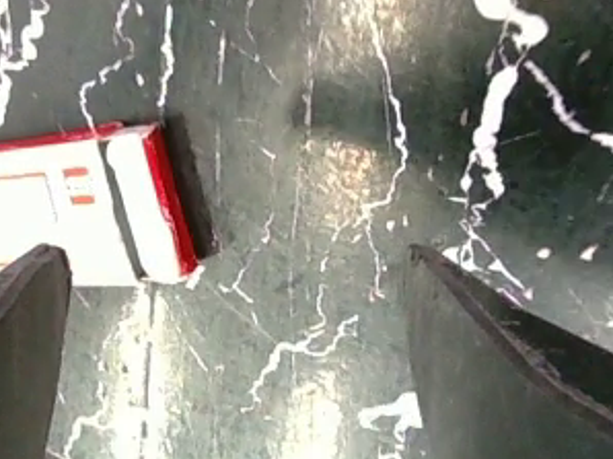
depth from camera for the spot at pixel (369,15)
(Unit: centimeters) Close to 15.9 cm.
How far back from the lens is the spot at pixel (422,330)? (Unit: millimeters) Approximately 136 mm.
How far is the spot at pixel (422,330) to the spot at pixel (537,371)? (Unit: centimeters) Around 4.6 cm.
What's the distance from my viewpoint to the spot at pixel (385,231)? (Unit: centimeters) Its depth is about 17.7 cm.
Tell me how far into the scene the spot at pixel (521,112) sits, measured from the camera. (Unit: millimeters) Around 153 mm.
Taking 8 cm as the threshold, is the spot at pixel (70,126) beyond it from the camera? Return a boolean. True
